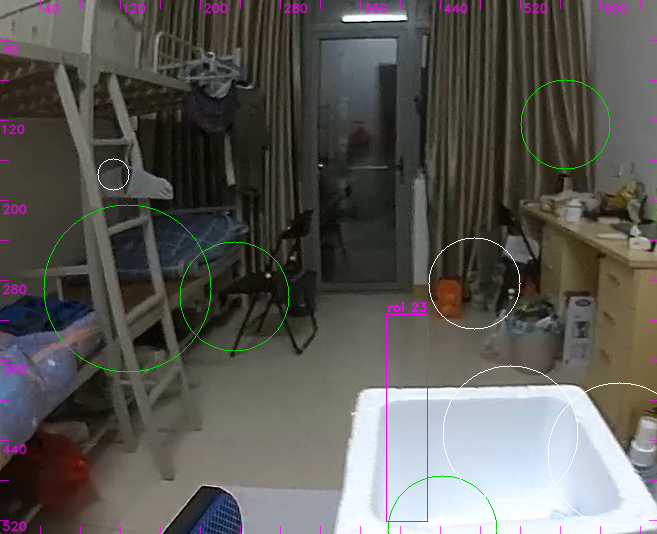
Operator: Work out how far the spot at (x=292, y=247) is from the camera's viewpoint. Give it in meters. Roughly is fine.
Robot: roughly 3.5 metres
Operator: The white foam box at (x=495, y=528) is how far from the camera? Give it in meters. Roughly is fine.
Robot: roughly 0.2 metres
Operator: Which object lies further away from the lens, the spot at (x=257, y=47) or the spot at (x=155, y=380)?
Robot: the spot at (x=257, y=47)
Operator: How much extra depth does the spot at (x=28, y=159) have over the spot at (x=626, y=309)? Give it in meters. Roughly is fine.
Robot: roughly 1.0 metres
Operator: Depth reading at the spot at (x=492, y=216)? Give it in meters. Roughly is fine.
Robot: roughly 3.5 metres
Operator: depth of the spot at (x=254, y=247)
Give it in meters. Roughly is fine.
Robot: roughly 3.9 metres
